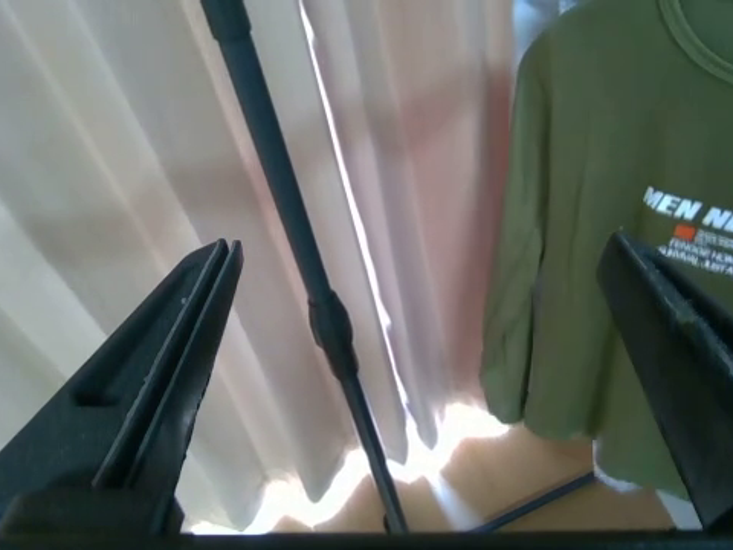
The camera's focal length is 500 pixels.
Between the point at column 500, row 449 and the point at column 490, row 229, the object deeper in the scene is the point at column 500, row 449.
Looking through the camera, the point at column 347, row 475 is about 109.0 cm away.
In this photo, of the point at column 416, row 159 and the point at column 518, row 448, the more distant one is the point at column 518, row 448.
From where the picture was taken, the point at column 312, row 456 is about 100.7 cm away.
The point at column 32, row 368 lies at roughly 71.4 cm from the camera.
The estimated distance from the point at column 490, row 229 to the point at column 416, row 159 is 18.1 cm.
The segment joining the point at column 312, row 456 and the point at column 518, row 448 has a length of 45.2 cm.
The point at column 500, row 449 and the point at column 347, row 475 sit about 34.2 cm from each other.
